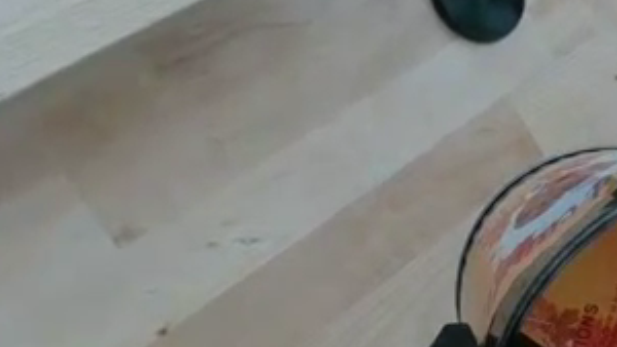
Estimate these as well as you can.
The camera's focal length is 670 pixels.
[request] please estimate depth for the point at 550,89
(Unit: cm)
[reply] 44.2 cm from the camera.
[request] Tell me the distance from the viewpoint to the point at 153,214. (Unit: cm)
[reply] Estimated at 35.2 cm.
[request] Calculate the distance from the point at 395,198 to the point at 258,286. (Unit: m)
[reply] ~0.097 m
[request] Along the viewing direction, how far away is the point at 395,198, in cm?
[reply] Close to 39.3 cm.
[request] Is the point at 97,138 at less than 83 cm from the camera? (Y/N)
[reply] Y
